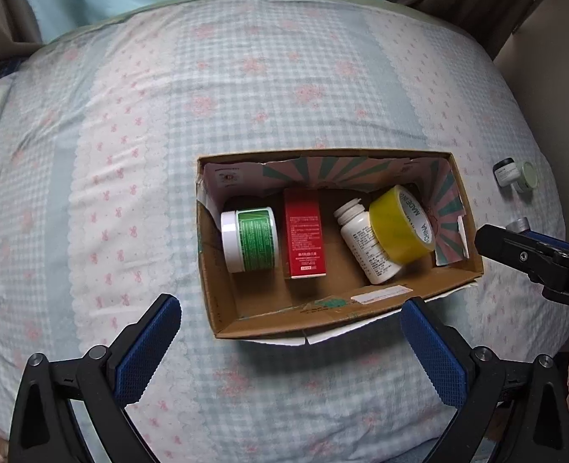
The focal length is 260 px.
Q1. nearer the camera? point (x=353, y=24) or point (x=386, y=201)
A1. point (x=386, y=201)

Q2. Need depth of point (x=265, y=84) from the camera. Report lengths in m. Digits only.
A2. 0.381

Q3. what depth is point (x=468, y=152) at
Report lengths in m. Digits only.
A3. 0.406

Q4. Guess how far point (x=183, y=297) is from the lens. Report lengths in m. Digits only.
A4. 0.307

